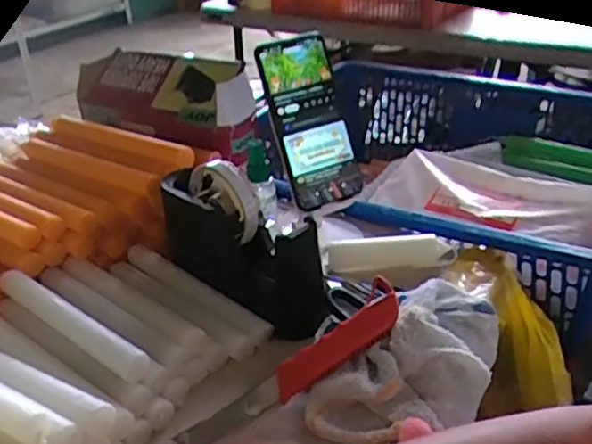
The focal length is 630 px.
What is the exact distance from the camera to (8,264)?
58.8 cm

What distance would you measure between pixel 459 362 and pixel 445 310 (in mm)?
67

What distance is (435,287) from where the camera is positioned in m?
0.544

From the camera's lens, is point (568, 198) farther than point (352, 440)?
Yes

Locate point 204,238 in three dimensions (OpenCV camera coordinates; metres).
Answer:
(-0.086, 0.016, 0.598)

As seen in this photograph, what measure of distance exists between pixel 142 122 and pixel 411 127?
1.827ft

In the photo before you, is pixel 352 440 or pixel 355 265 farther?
pixel 355 265

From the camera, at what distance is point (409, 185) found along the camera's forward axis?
79.9 cm

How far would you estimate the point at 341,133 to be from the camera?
625 millimetres

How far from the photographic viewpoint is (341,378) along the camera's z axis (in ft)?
1.531

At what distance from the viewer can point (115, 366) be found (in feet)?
1.540

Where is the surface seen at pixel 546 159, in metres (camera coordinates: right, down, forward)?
(0.349, -0.087, 0.882)

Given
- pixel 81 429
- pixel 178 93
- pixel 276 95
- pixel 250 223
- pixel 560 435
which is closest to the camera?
pixel 560 435

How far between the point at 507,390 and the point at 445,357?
16.4cm

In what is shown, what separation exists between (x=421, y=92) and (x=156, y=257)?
1.991ft

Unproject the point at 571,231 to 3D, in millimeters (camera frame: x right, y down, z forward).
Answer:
(310, 11, 712)

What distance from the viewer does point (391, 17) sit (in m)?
1.533

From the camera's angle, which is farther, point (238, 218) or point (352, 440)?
point (238, 218)

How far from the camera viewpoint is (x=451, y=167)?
845 mm

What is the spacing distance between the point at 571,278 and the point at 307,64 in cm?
33.2

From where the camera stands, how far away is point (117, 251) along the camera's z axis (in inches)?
25.13

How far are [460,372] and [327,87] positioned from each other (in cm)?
30.2

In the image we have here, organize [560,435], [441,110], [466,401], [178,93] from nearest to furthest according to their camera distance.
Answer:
[560,435] → [466,401] → [178,93] → [441,110]
